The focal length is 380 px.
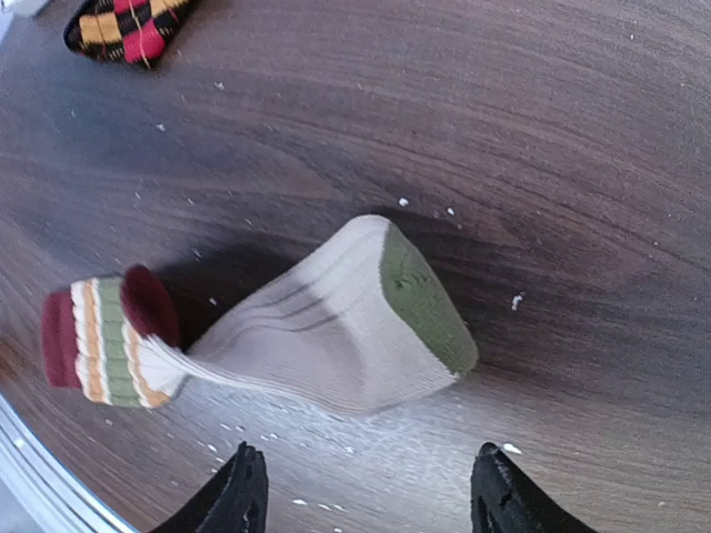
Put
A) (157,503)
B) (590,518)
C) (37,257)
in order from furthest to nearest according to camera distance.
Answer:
1. (37,257)
2. (157,503)
3. (590,518)

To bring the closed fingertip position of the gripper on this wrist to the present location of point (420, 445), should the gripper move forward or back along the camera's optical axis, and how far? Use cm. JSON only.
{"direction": "forward", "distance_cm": 6.8}

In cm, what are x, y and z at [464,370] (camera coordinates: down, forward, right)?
(4.3, 14.6, 4.2)

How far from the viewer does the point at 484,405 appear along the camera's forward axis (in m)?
0.15

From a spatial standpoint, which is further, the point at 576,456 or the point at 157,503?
the point at 157,503

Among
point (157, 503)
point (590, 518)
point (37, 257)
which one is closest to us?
point (590, 518)

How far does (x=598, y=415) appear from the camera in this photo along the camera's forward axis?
142 millimetres

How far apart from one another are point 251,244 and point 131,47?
18.0cm

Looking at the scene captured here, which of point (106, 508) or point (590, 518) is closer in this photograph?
point (590, 518)

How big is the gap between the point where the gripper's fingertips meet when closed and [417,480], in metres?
0.09

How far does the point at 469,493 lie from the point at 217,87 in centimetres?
25.9

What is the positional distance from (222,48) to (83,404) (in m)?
0.27

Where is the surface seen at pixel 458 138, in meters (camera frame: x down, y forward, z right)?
(-0.058, 0.163, 0.045)

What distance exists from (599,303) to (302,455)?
0.16 metres

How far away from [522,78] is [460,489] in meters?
0.20

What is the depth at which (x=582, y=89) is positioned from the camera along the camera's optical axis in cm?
15.0

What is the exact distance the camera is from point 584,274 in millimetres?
148

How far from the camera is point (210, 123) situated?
0.20m

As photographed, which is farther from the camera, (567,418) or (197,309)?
(197,309)

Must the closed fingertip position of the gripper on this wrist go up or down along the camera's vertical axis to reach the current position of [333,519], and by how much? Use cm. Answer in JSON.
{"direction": "down", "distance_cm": 8.0}

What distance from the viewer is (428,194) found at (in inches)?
6.51

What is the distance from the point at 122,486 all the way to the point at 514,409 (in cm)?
26.6

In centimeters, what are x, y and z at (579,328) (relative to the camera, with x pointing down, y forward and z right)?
(2.8, 14.7, 9.7)

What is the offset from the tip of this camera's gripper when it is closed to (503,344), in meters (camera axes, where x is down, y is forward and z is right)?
(-0.019, 0.063, 0.061)

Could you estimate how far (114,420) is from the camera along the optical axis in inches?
8.03

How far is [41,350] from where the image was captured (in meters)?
0.23

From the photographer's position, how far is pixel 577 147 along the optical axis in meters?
0.15
